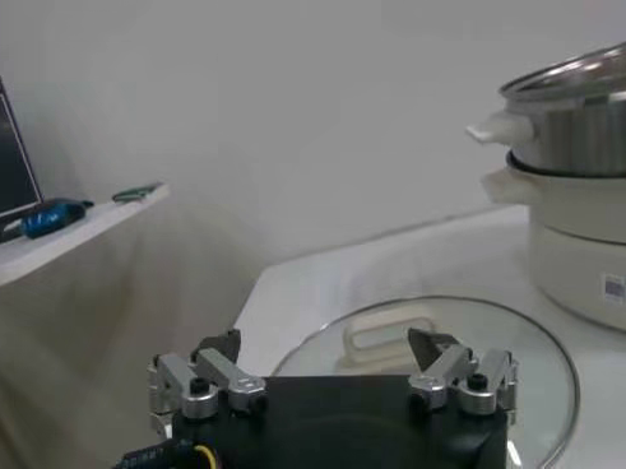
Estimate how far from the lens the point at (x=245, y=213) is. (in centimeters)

It's about 79 centimeters away.

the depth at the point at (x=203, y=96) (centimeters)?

73 centimeters from the camera.

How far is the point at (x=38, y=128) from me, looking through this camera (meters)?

0.79 meters.

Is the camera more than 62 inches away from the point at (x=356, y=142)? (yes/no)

No

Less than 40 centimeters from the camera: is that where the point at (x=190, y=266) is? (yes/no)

No

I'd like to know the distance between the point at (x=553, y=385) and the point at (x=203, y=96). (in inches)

26 inches or so.

